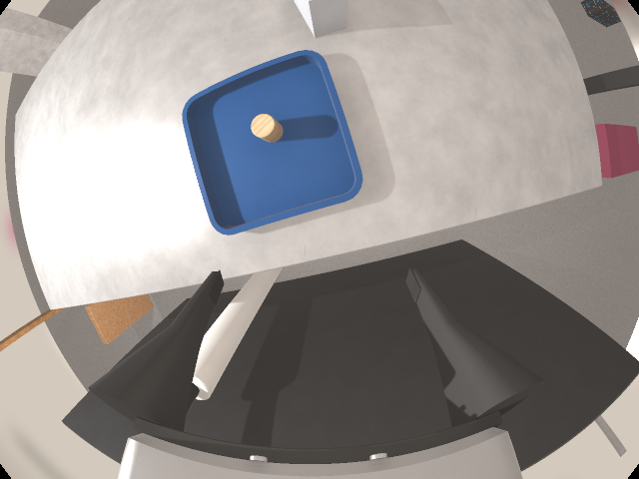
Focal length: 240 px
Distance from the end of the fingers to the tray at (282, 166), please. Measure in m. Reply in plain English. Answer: Roughly 0.203 m.
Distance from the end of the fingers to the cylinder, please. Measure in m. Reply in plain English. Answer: Roughly 0.189 m.
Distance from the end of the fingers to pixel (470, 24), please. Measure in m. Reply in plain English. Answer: Roughly 0.434 m.
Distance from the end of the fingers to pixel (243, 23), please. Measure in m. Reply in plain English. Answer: Roughly 0.374 m.
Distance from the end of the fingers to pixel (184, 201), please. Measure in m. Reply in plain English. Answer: Roughly 0.282 m.
